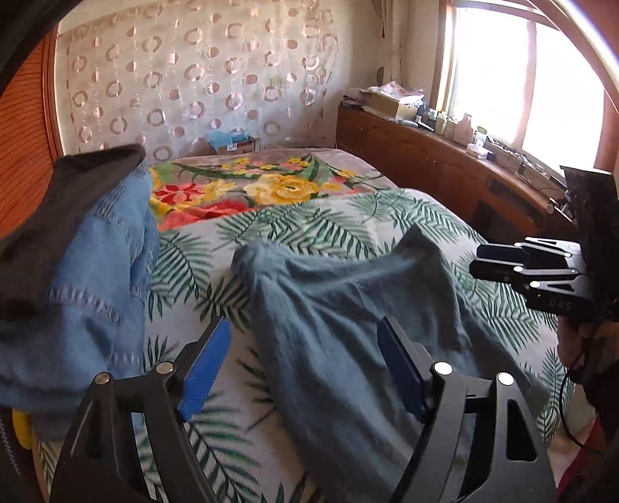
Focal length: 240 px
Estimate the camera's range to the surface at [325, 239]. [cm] 29.6 centimeters
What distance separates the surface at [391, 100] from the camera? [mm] 1380 millimeters
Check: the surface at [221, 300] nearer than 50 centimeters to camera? yes
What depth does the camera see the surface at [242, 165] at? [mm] 1123 millimeters
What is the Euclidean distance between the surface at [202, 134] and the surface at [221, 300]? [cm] 183.6 centimeters
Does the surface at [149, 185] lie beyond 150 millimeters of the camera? yes
